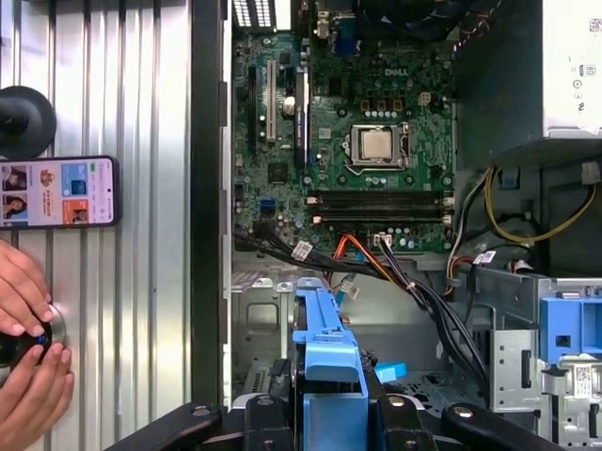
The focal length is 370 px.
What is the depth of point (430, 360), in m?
0.43
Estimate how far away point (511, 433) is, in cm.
9.4
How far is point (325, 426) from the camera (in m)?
0.11
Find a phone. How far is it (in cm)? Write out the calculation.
Pixel: (70, 192)
Edge pixels: (58, 158), (60, 227)
Span in pixels = √((60 - 58)² + (227 - 158)²) = 69 px
Real span ≈ 7.8 cm
Depth = focal length × real span / span in pixels = 370 × 7.8 / 69 = 41.8 cm
